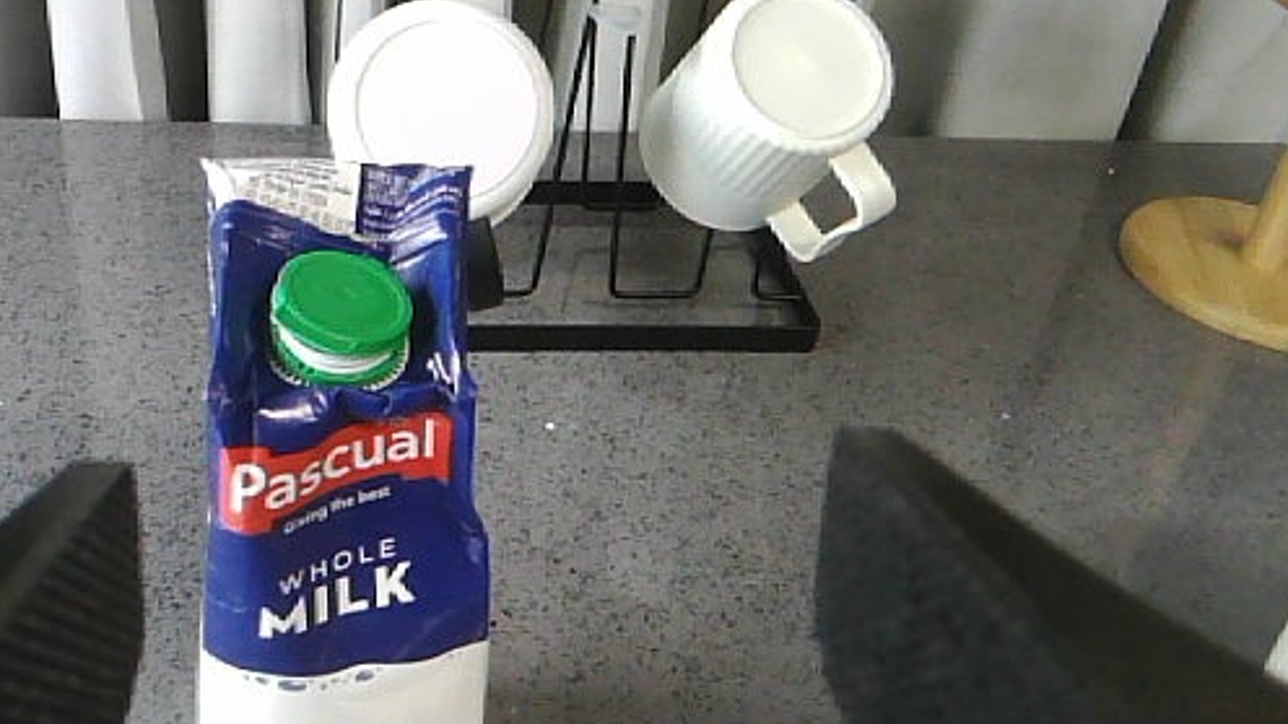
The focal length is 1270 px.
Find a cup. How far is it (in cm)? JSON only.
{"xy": [780, 92], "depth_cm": 49.3}
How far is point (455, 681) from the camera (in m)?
0.307
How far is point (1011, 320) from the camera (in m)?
0.626
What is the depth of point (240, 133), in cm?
71.2
